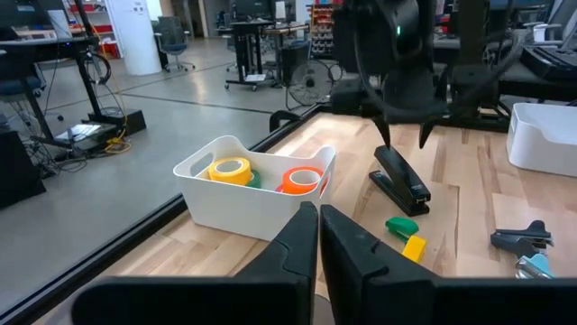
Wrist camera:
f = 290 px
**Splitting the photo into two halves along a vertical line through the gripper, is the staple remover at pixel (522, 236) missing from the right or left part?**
Left

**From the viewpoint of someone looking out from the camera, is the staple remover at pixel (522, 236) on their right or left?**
Right

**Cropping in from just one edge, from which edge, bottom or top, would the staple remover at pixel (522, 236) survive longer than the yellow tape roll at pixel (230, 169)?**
Top

